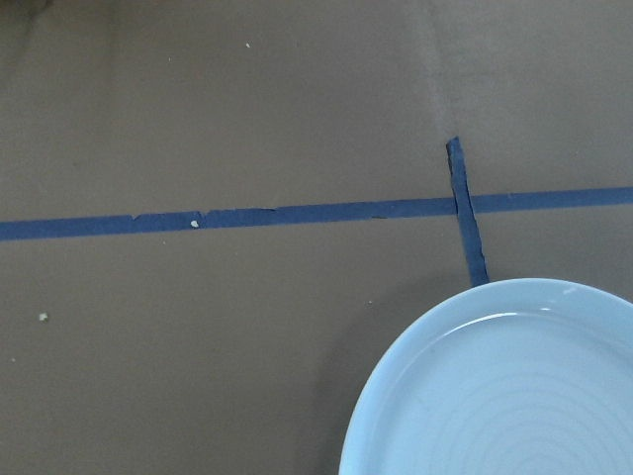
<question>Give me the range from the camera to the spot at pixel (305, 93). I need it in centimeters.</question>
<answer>around 25.7 cm</answer>
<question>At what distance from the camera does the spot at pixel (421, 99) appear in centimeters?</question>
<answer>around 26.2 cm</answer>
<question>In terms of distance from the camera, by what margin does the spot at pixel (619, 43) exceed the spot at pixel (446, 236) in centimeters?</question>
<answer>around 4.9 cm</answer>
